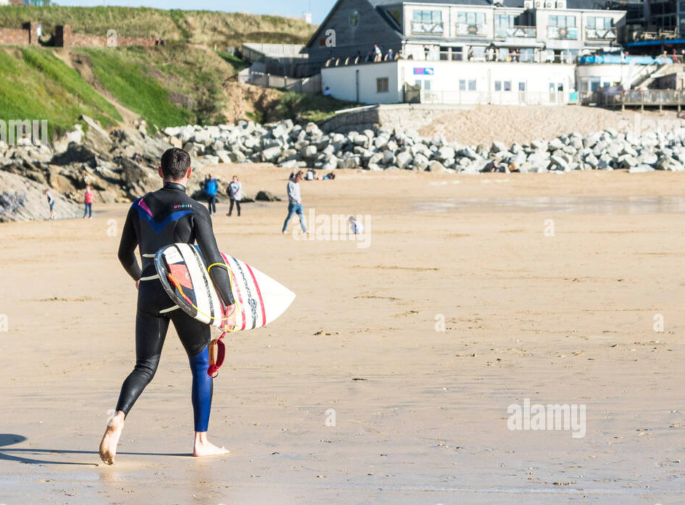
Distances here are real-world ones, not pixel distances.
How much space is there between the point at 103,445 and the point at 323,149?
149ft

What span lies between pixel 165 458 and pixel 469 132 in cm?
4995

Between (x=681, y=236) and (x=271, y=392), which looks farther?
(x=681, y=236)

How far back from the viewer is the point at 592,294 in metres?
14.7

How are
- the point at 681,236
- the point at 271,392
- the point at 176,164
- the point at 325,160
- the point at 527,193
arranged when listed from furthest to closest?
the point at 325,160 > the point at 527,193 > the point at 681,236 > the point at 271,392 > the point at 176,164

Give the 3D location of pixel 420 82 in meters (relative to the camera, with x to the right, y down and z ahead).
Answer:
(4.44, -9.64, 63.04)

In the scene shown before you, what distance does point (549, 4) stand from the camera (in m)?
72.2

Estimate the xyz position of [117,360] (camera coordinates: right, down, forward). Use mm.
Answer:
(-2162, 1041, 10642)

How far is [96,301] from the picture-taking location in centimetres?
1489

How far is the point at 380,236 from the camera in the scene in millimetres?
24514

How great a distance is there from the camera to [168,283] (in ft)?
22.1

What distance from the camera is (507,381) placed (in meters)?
9.29

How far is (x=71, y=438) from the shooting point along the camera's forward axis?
24.8ft

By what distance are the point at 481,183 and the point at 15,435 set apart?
35342 millimetres

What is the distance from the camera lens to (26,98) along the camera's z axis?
5701 cm

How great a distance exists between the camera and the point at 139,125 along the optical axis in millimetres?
62644

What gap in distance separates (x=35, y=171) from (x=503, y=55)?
1530 inches

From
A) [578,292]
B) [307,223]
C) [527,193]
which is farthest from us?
[527,193]

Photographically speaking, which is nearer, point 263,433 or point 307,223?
point 263,433

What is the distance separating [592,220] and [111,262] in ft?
42.0

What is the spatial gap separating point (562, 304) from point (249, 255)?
8.68m

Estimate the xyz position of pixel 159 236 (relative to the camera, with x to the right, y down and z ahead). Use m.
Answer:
(-1.14, -0.10, 6.94)
